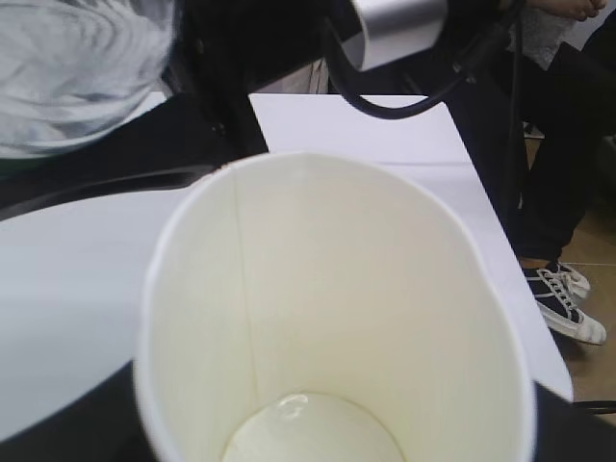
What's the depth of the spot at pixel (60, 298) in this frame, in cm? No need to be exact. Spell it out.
twenty-nine centimetres
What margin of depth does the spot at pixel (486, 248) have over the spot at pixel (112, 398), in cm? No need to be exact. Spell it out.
twenty-six centimetres
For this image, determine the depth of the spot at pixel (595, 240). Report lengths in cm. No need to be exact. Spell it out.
one hundred forty-nine centimetres
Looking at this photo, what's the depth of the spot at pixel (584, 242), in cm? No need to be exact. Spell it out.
one hundred forty-nine centimetres
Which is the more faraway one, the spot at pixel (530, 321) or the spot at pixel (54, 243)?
the spot at pixel (54, 243)
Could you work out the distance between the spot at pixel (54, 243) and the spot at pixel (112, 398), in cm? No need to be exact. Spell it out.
twenty-nine centimetres
